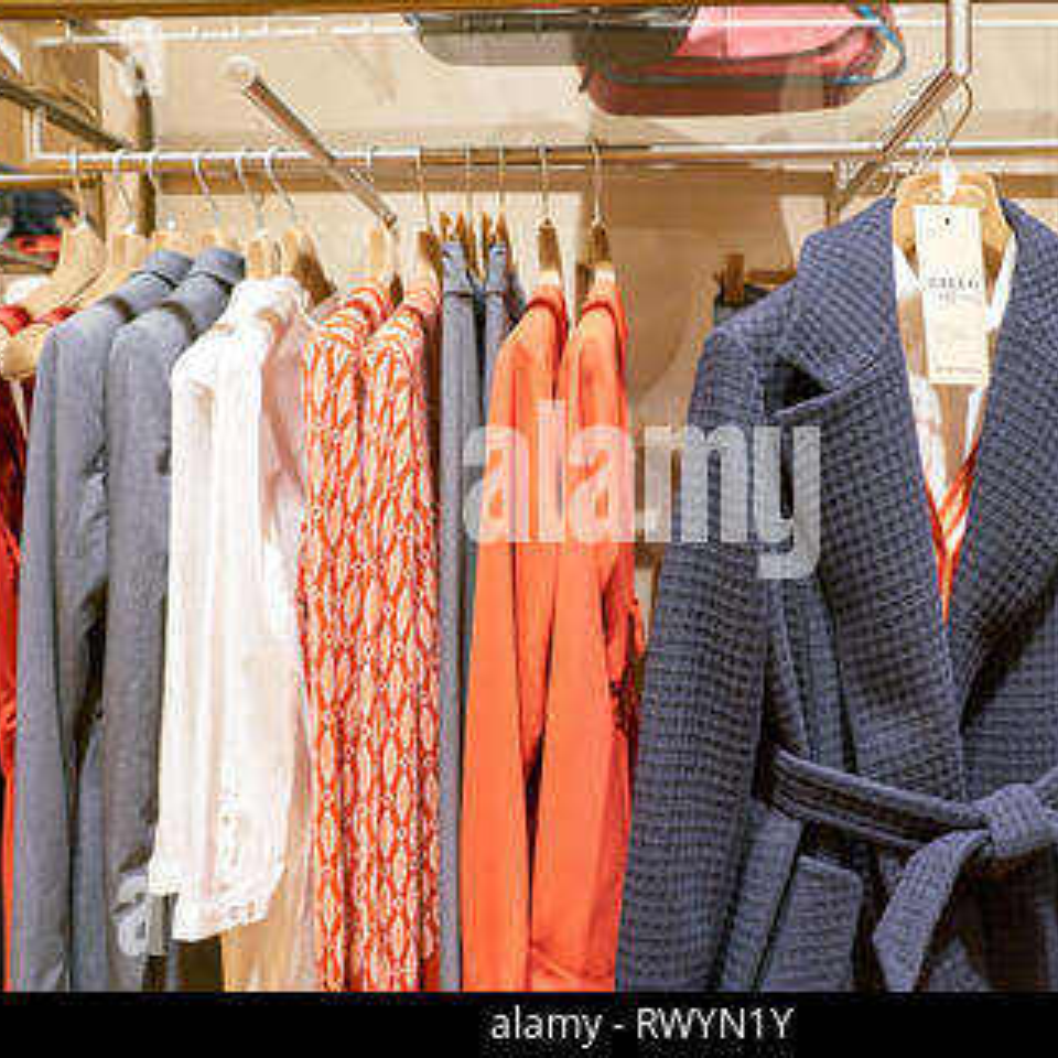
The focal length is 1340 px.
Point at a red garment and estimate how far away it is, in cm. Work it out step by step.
Pixel: (586, 672)
Edges: (573, 990), (606, 282)
Apparent size = √((606 - 573)² + (990 - 282)²) = 709 px
Real size ≈ 64.6 cm
Depth = focal length × real size / apparent size = 1340 × 64.6 / 709 = 122.1 cm
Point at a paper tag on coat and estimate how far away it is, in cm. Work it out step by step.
Pixel: (953, 295)
Edges: (943, 206), (960, 385)
Apparent size = √((960 - 943)² + (385 - 206)²) = 180 px
Real size ≈ 16.3 cm
Depth = focal length × real size / apparent size = 1340 × 16.3 / 180 = 121.3 cm
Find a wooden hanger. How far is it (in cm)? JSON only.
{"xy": [41, 299], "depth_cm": 134.1}
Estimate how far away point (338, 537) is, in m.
1.217
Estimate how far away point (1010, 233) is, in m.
1.261
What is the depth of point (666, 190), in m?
1.746
